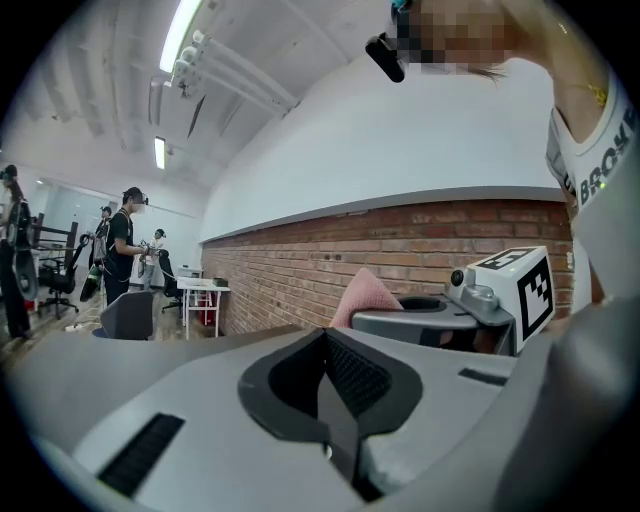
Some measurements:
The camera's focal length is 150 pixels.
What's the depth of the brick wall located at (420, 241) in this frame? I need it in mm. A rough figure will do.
533 mm
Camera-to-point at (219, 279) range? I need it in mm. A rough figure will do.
1750 mm
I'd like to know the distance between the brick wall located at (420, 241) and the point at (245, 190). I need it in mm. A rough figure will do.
1746 mm
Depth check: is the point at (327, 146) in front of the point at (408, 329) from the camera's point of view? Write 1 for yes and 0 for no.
0
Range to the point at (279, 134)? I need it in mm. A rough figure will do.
1301 mm
